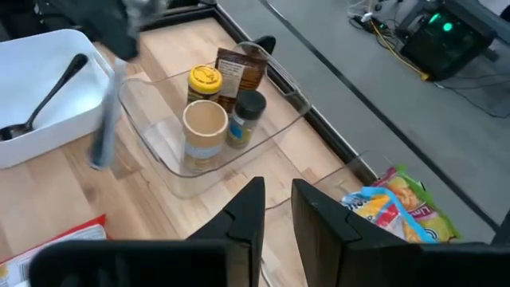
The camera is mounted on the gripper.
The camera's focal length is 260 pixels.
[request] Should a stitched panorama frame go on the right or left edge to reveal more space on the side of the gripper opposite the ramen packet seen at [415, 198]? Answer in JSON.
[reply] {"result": "left"}
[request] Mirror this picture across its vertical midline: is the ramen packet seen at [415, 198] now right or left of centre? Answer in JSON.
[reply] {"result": "left"}
